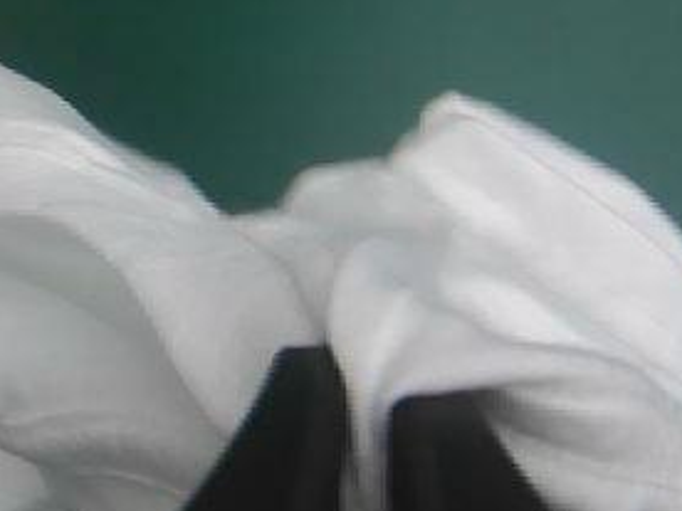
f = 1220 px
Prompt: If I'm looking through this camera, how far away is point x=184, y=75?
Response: Approx. 14.5 in

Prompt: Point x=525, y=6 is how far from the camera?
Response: Approx. 13.9 in

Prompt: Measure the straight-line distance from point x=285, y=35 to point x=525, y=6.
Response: Approx. 2.8 in

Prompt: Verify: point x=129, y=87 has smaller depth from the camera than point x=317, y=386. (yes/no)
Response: No

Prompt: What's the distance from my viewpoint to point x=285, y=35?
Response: Approx. 14.3 in

